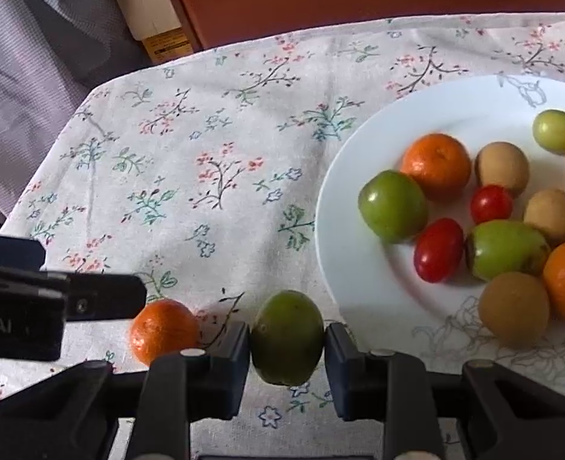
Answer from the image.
Input: Which lies at a shorter distance from the camera: the surface at (266, 130) or the surface at (130, 304)?
Output: The surface at (130, 304)
Input: Where along the depth axis is the surface at (515, 270), counting from the camera?
Output: 159 millimetres
Input: For the log: distance between the surface at (515, 270) and the surface at (432, 33)?
Output: 222 millimetres
Input: i need the depth for the surface at (432, 33)
Output: 306 millimetres
Input: Which is closer: the surface at (288, 338), the surface at (360, 284)?
Output: The surface at (288, 338)
Input: Measure the surface at (360, 284) to the surface at (519, 22), straight line.
Output: 257 millimetres
